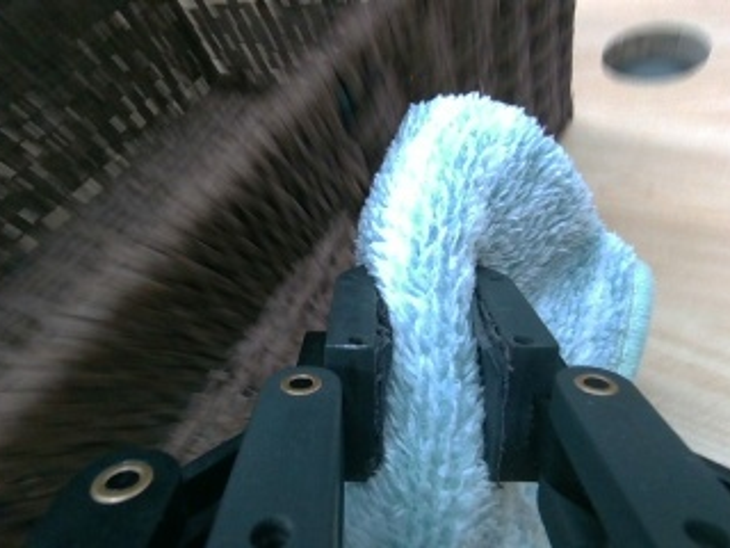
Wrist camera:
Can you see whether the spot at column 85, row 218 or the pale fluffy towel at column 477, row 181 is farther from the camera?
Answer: spot at column 85, row 218
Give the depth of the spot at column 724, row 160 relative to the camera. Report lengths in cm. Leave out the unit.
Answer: 19.9
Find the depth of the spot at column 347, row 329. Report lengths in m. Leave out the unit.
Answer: 0.077
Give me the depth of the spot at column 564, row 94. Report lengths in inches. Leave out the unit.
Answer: 8.9
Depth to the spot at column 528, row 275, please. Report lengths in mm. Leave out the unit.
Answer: 120
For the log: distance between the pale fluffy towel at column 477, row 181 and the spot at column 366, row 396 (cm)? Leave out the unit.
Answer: 4.5
